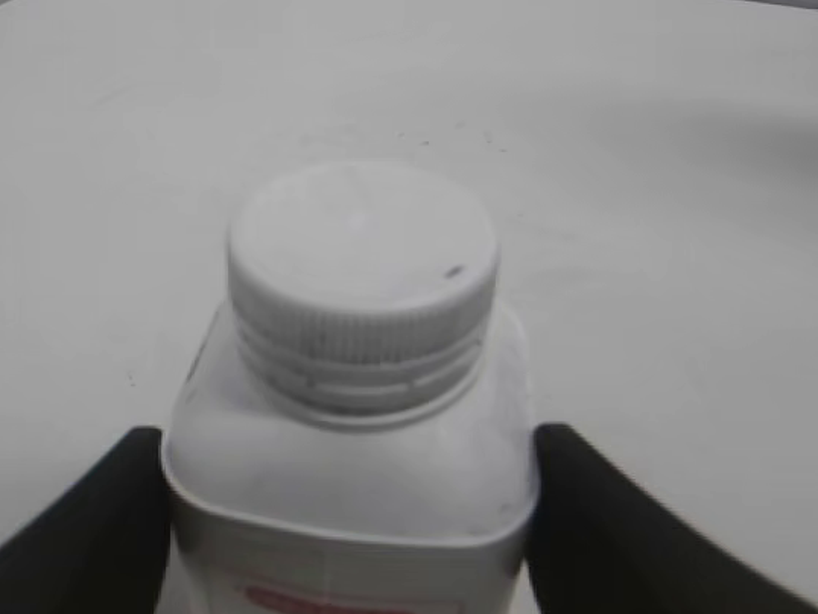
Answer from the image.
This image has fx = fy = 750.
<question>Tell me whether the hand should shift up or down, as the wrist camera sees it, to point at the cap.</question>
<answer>up</answer>
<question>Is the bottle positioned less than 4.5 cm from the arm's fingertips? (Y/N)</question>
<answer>Y</answer>
